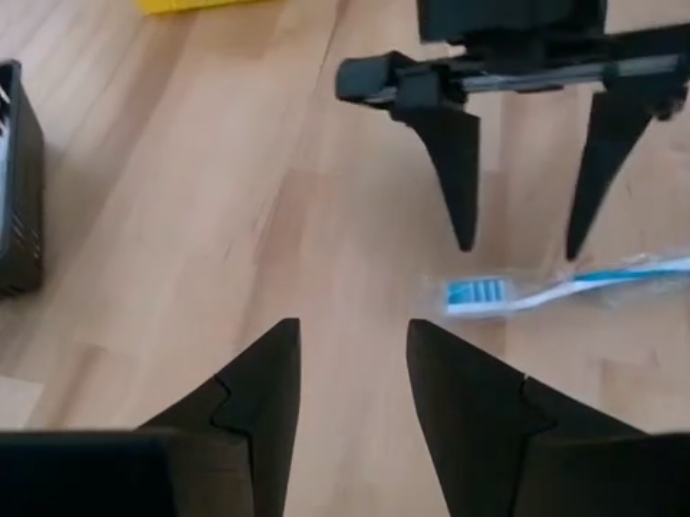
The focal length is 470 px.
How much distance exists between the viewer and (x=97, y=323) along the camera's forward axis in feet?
0.82

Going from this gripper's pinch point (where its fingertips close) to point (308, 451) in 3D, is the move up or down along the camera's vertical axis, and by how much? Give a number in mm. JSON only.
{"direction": "down", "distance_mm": 71}

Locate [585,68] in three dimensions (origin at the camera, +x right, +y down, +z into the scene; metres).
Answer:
(0.100, -0.079, 0.200)

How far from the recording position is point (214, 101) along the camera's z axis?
0.34 metres

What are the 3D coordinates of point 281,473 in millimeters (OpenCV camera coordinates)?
(-12, 39, 82)

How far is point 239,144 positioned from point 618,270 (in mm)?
244

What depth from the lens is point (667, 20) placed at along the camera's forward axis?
37.9 cm

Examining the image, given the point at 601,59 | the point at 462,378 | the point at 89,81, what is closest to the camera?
the point at 462,378

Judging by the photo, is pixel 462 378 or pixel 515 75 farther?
pixel 515 75

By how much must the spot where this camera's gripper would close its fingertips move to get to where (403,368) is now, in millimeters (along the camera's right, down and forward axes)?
(27, 36, 129)

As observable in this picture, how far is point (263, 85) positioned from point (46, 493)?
347 millimetres

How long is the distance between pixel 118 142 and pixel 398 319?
0.23m

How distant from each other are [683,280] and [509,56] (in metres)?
0.16

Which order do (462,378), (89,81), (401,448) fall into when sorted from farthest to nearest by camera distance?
(89,81) → (401,448) → (462,378)

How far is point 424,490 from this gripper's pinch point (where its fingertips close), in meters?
0.14

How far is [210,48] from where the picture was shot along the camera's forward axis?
1.211ft

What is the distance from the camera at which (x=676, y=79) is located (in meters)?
0.18

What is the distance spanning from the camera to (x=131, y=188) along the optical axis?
298 mm

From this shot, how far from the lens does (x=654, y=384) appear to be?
0.24 metres

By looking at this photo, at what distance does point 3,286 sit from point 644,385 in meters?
0.34

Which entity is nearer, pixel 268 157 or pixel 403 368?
pixel 403 368

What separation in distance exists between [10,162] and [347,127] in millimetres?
206

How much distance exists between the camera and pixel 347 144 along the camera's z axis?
1.038ft

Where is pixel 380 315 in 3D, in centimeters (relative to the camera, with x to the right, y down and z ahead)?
(1.9, 3.1, 25.4)

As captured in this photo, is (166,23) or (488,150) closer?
(488,150)

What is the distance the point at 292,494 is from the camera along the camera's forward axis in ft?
0.69

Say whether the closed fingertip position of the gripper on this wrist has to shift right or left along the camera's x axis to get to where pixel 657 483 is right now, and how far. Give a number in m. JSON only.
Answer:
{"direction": "right", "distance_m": 0.023}
